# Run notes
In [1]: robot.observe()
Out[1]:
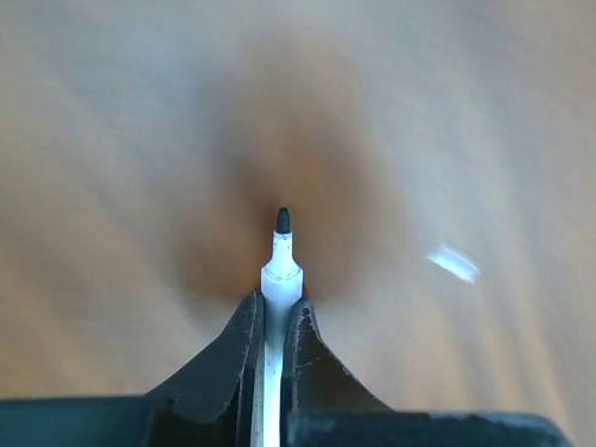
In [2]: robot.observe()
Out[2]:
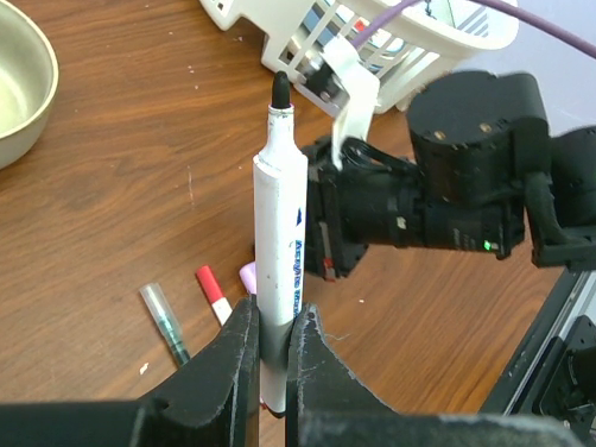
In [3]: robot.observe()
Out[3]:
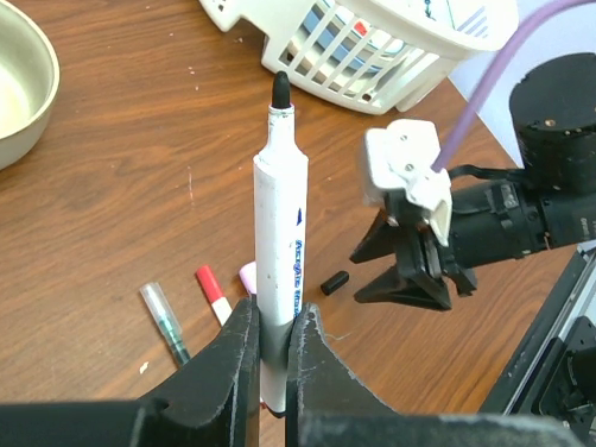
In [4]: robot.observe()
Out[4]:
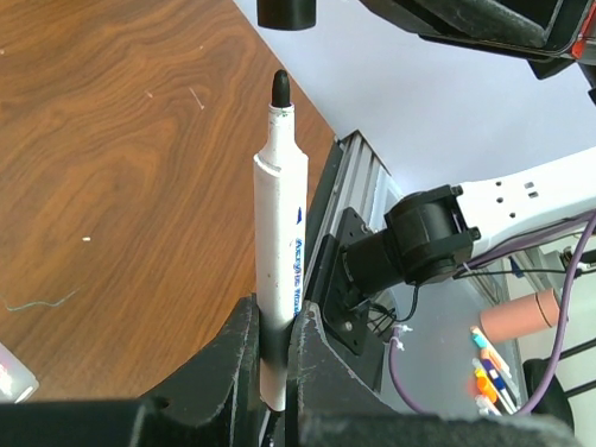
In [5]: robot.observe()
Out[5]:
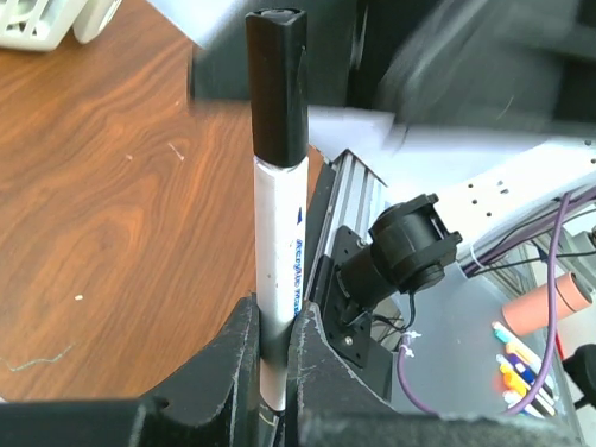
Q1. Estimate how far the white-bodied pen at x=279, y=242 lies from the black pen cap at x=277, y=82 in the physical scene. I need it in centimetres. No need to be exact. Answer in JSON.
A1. {"value_cm": 4}

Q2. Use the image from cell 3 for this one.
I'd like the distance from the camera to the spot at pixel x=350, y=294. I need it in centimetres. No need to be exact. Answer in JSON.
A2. {"value_cm": 45}

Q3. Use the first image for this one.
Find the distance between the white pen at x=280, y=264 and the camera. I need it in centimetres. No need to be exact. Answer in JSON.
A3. {"value_cm": 14}

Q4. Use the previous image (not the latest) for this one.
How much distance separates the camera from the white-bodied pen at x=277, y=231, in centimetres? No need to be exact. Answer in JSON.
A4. {"value_cm": 11}

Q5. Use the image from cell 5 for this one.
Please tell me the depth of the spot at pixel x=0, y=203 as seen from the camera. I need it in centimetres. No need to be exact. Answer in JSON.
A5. {"value_cm": 34}

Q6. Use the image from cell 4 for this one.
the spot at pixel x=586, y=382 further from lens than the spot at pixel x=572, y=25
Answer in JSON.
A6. {"value": true}

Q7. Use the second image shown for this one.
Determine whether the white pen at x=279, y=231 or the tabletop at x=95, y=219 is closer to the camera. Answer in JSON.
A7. {"value": "white pen"}

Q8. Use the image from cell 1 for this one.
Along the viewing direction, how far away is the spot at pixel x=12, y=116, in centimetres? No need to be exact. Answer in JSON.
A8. {"value_cm": 13}

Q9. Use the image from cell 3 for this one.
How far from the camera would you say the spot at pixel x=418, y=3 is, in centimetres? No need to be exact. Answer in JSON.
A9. {"value_cm": 57}

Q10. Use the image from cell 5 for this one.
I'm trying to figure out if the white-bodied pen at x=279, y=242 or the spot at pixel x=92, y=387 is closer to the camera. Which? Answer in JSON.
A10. {"value": "white-bodied pen at x=279, y=242"}

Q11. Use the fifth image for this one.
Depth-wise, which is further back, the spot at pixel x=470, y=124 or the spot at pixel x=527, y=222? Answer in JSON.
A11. {"value": "spot at pixel x=527, y=222"}

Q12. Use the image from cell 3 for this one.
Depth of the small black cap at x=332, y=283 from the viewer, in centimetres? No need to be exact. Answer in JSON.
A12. {"value_cm": 43}

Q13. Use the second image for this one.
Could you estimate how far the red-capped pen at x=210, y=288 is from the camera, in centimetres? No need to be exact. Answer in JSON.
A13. {"value_cm": 37}

